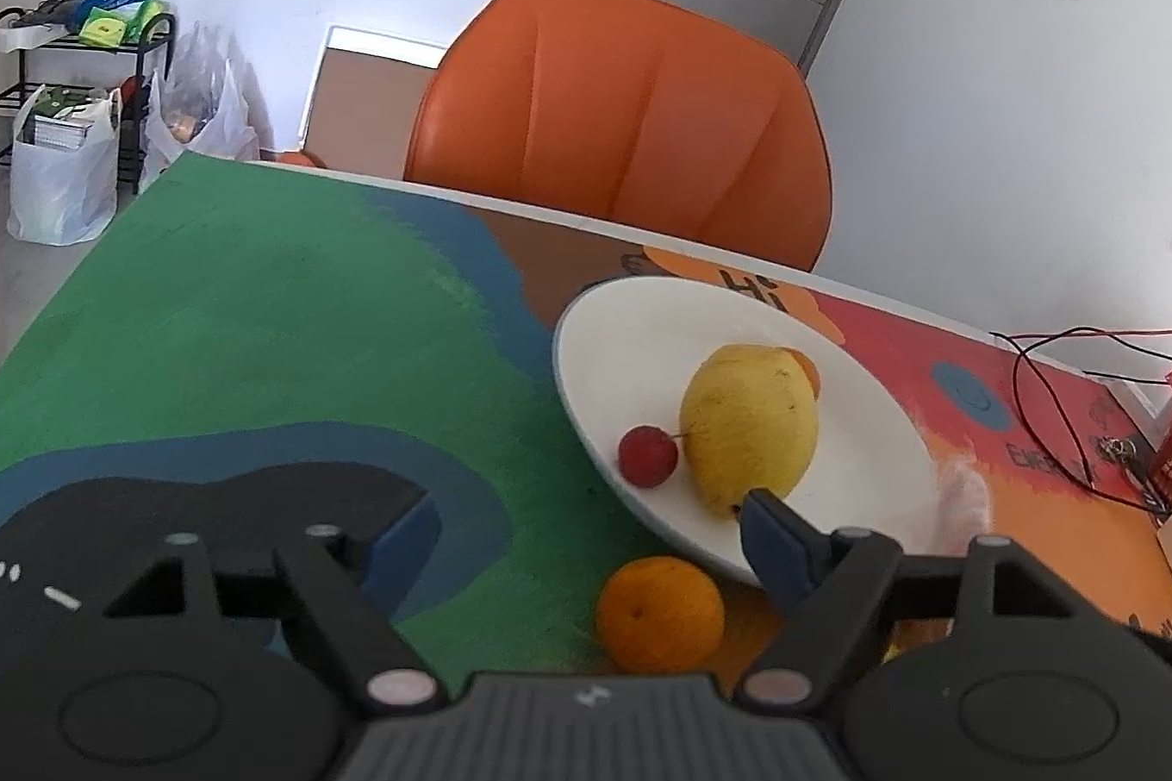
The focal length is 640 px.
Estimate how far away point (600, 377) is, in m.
0.289
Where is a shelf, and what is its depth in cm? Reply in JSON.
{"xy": [79, 45], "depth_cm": 113.2}
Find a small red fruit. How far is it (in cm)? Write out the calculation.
Pixel: (646, 453)
Edges: (648, 425), (648, 489)
Span in the image = 489 - 425 = 64 px
Real span: about 2.6 cm
Depth = focal length * real span / span in the image = 640 * 2.6 / 64 = 26.0 cm
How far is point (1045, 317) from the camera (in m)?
0.926
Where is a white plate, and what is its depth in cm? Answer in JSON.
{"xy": [598, 325], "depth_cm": 30.2}
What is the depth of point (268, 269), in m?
0.302
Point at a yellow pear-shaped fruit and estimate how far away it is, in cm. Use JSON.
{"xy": [749, 427], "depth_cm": 24.5}
